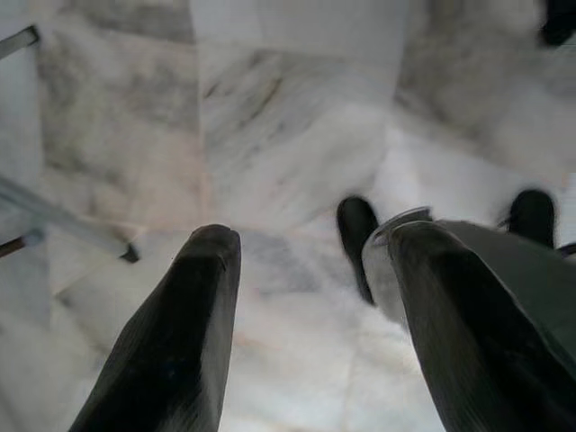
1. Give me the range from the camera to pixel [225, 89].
Close to 62.6 centimetres.
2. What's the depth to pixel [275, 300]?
I'd say 65.1 centimetres.
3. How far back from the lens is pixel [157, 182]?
Pixel [157, 182] sits about 65.4 centimetres away.
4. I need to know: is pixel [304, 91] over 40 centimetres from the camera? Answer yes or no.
Yes
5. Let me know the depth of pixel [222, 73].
Roughly 62.4 centimetres from the viewpoint.
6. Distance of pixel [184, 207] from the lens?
Somewhere near 65.3 centimetres.
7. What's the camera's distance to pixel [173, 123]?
It's about 64.1 centimetres away.
